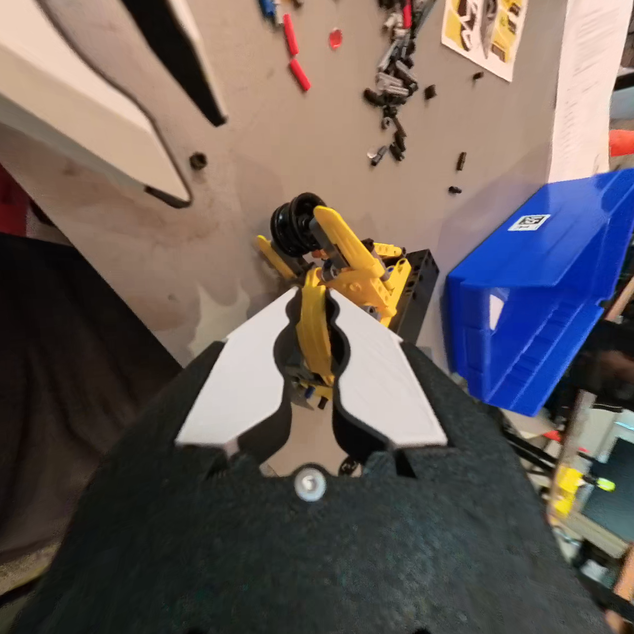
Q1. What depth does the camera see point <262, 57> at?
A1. 146 millimeters

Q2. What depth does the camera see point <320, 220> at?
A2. 130 millimeters

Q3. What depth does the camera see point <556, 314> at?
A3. 438 millimeters

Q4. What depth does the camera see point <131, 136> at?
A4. 69 millimeters

